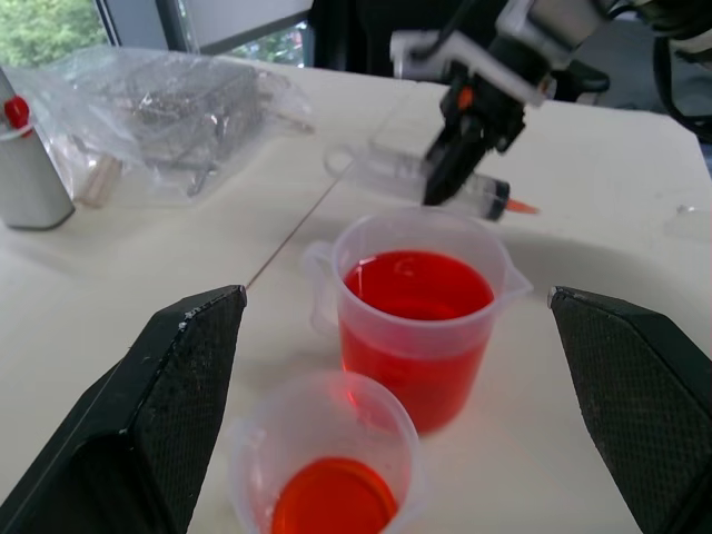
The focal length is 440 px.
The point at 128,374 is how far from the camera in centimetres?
6.2 cm
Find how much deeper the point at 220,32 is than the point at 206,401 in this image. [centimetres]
88.9 cm
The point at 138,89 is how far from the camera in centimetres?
41.7 cm
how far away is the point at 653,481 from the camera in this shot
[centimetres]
6.6 cm
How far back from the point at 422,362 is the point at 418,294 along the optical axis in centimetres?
4.8 cm
